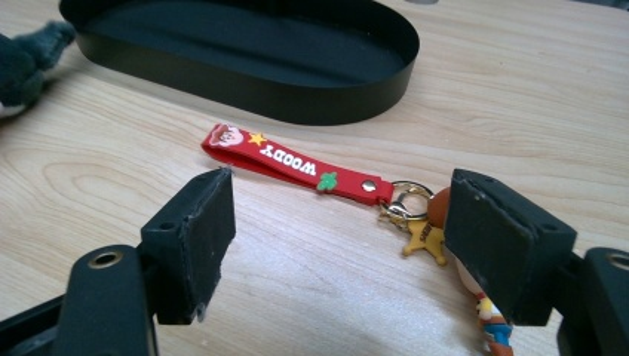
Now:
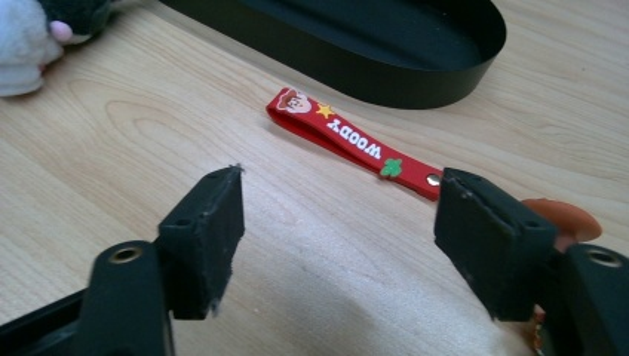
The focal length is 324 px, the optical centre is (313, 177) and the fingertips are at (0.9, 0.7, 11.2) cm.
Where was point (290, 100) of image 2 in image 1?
[222, 134]
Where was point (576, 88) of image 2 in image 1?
[496, 80]
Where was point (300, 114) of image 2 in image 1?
[233, 146]
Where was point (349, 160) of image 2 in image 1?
[286, 181]
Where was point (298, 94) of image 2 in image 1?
[230, 127]
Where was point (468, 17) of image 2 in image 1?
[387, 32]
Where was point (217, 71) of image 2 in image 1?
[154, 120]
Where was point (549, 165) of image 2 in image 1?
[479, 153]
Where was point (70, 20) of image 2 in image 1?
[1, 94]
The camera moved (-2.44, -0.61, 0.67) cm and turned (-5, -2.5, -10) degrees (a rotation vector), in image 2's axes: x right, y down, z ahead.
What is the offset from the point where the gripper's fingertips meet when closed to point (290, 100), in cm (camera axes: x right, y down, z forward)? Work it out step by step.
Match in image 1: (222, 134)
Lens distortion: small
Corrected for the turn = (222, 134) rotated by (5, 2.5, 10) degrees = (247, 91)
Parallax in x = 247 - 290 = -43 px
Pixels from centre = 247 - 313 = -66 px
Depth = (focal length * move right - pixels from centre * move ahead) / parallax = (324 * (-2.44) - (-66) * 0.67) / (-43) = (-790.56 - (-44.22)) / (-43) = -746.34 / (-43) = 17.4 cm
Right of the camera = (x - centre x) * depth / focal length = (290 - 313) * 17.4 / 324 = -1.2 cm
Down from the camera = (y - centre y) * depth / focal length = (100 - 177) * 17.4 / 324 = -4.1 cm
From the fingertips = (right, down, depth) - fingertips = (-1.2, -4.1, 17.4) - (0.9, 0.7, 11.2) = (-2.1, -4.8, 6.2) cm
If I closed now, would that point be between the fingertips? no
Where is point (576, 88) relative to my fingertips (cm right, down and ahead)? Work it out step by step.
Match in image 1: (496, 80)
Lens distortion: small
Corrected for the turn = (496, 80) rotated by (5, 2.5, 10) degrees = (538, 82)
Parallax in x = 538 - 576 = -38 px
Pixels from centre = 538 - 313 = 225 px
Depth = (focal length * move right - pixels from centre * move ahead) / parallax = (324 * (-2.44) - 225 * 0.67) / (-38) = (-790.56 - 150.75) / (-38) = -941.31 / (-38) = 24.8 cm
Right of the camera ~ 20.3 cm
Down from the camera ~ -6.9 cm
From the fingertips = (right, down, depth) - fingertips = (20.3, -6.9, 24.8) - (0.9, 0.7, 11.2) = (19.4, -7.6, 13.6) cm
If I closed now, would that point be between the fingertips? no
